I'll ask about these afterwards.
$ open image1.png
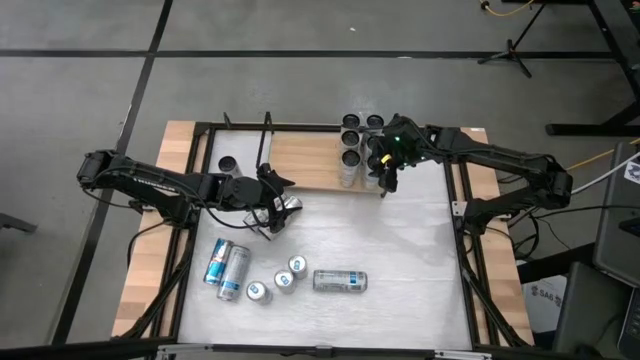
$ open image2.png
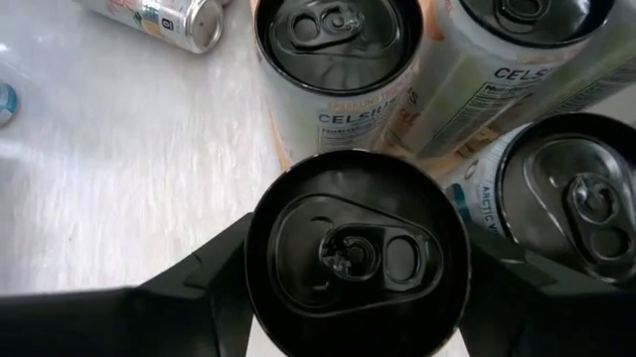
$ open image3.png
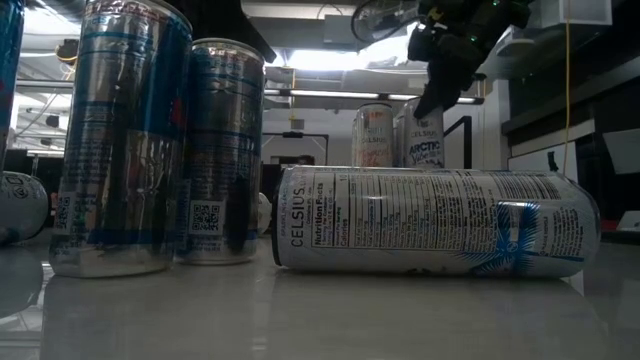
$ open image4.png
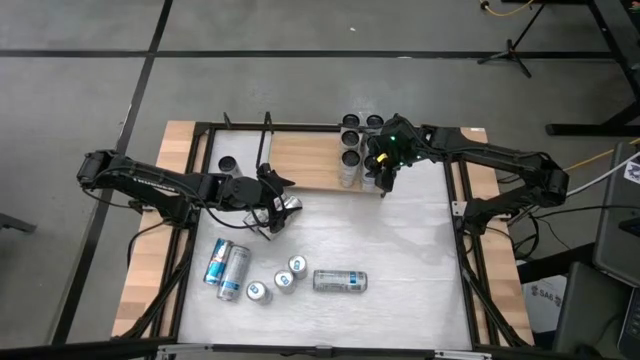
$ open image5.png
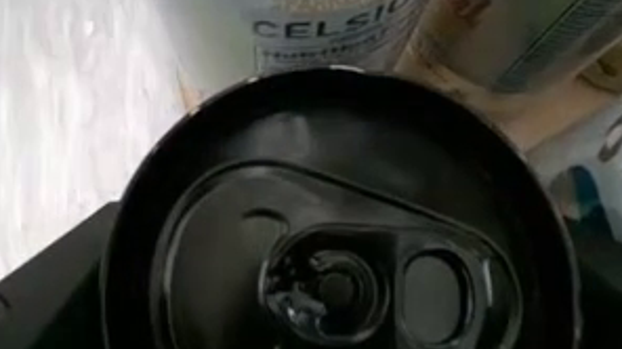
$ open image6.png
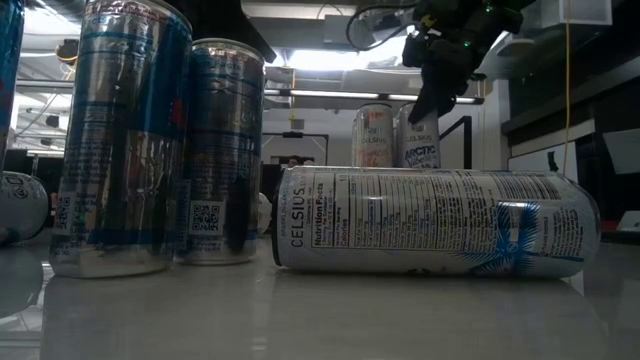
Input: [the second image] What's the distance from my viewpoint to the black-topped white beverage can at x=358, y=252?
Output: 7.8 cm
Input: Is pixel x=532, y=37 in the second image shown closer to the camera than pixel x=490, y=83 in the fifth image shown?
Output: yes
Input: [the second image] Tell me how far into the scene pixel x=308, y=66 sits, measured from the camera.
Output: 10.1 cm
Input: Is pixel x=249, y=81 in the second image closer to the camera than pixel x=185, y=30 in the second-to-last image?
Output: no
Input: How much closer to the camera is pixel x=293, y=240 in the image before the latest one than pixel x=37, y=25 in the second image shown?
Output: 25.6 cm
